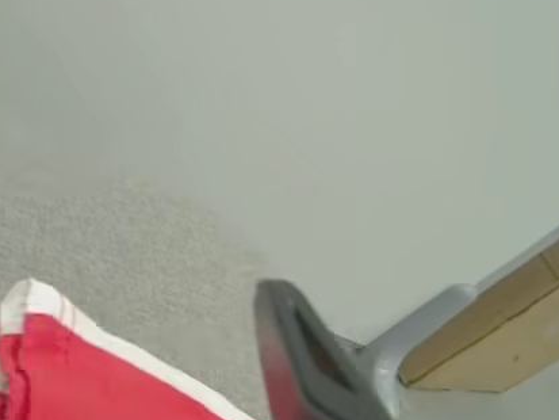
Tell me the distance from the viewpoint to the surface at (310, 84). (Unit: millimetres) Somewhere near 691 millimetres.
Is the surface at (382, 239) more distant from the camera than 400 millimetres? yes
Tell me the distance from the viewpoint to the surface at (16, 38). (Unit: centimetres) Close to 58.1 centimetres.
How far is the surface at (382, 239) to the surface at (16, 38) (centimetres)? roughly 49.8 centimetres
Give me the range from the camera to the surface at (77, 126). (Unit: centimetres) Its depth is about 65.7 centimetres.
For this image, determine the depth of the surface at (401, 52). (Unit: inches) 27.1 inches or so.
